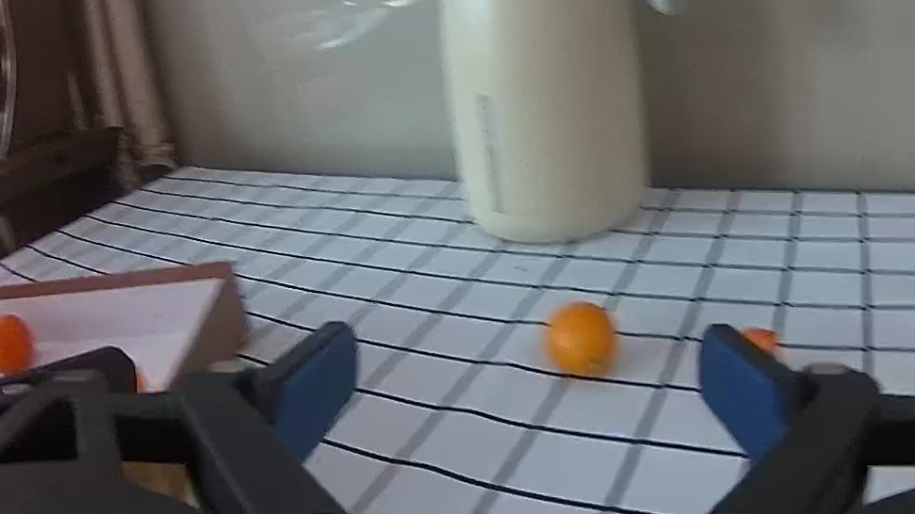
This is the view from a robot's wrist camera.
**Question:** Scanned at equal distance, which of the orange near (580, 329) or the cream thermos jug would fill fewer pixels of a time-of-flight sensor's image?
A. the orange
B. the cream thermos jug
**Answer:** A. the orange

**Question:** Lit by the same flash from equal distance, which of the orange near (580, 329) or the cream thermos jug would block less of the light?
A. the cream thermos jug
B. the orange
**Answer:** B. the orange

